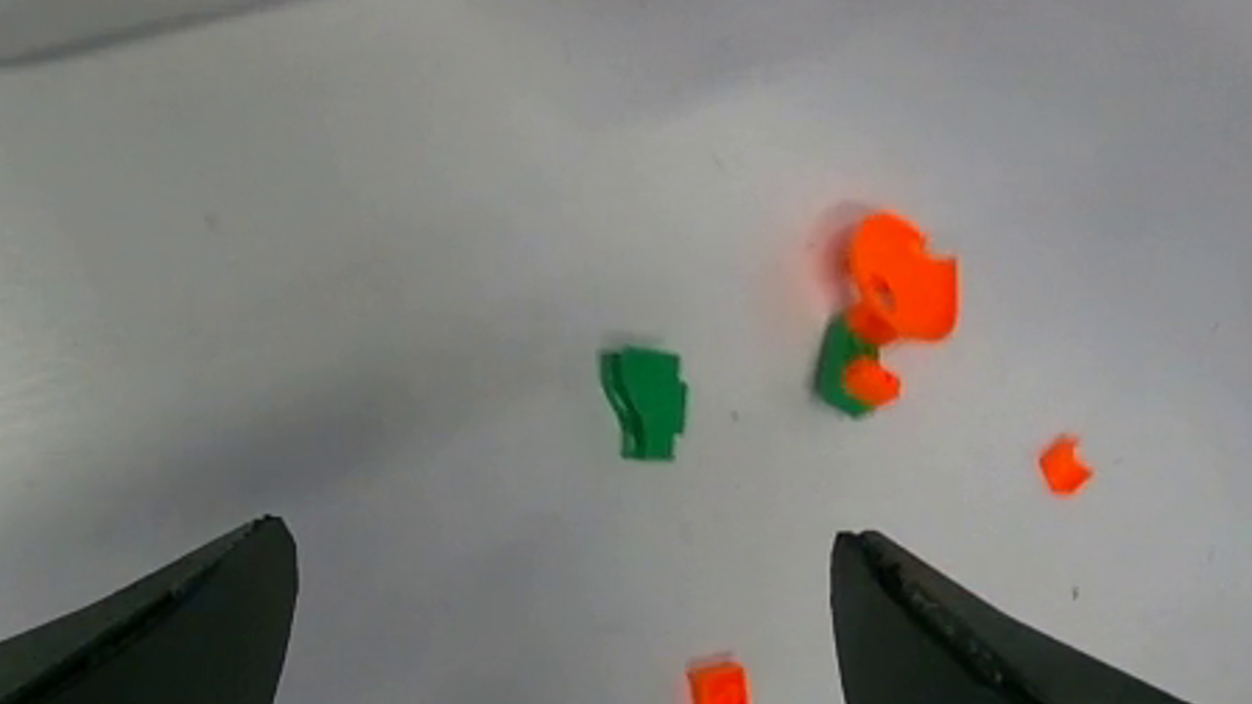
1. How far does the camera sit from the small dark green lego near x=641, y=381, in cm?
32.4
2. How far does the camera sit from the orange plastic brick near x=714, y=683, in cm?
33.4
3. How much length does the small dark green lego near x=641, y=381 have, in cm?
3.3
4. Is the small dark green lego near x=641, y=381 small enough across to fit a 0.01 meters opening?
No
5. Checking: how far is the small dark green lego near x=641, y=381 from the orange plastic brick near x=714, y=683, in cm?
9.5
